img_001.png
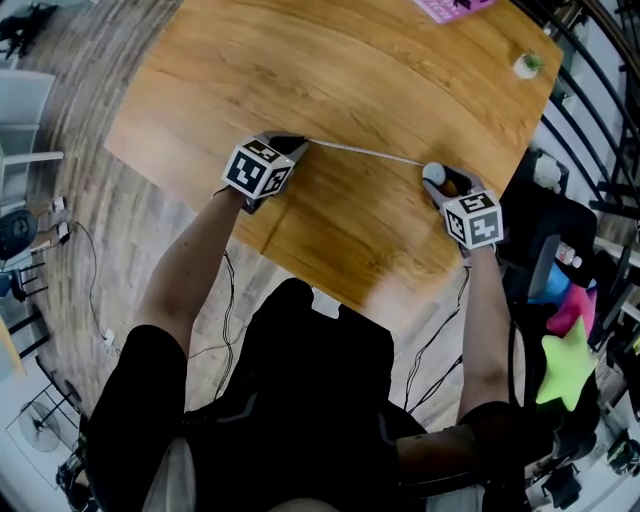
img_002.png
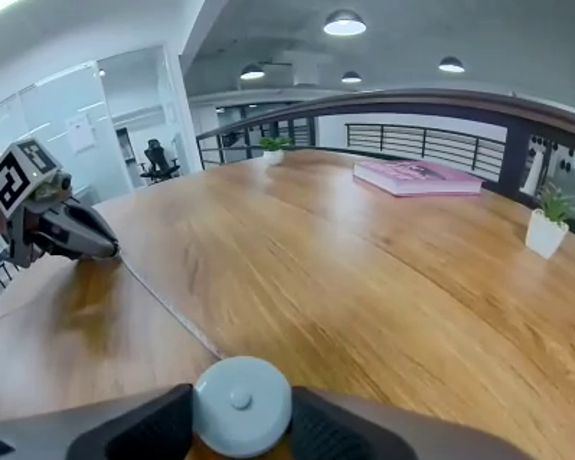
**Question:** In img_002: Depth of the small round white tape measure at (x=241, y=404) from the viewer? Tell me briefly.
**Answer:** Maybe 7.7 cm.

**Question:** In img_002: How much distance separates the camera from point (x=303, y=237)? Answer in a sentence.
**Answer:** The depth is 25.1 cm.

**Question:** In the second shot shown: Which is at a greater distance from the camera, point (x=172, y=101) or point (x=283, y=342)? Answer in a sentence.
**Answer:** Point (x=172, y=101) lies farther out.

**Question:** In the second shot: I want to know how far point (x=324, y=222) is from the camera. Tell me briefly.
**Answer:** Close to 28.5 cm.

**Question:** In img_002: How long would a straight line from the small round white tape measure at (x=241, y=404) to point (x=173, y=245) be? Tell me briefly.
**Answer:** 22.7 cm or so.

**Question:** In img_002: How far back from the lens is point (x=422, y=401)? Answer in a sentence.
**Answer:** I'd say 8.6 cm.

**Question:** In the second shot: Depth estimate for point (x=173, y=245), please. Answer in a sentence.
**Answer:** That's 25.5 cm.

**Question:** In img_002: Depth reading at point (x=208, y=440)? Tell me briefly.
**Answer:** Maybe 6.6 cm.

